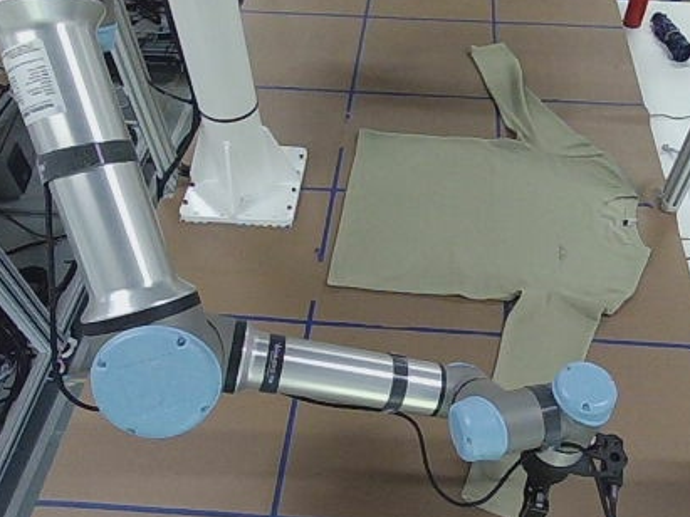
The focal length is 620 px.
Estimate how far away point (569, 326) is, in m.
1.247
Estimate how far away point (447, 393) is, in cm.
83.1
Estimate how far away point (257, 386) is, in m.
0.783
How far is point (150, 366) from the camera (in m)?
0.583
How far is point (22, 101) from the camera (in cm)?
55.3
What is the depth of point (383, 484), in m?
1.059
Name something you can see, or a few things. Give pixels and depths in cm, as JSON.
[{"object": "aluminium frame post", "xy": [670, 190], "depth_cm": 138.4}, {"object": "folded dark blue umbrella", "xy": [679, 46], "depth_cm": 197.1}]
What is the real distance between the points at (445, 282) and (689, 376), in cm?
51.1
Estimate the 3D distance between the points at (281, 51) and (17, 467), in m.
1.528
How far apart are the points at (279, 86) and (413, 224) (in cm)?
64.7
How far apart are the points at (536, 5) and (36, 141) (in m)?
1.857
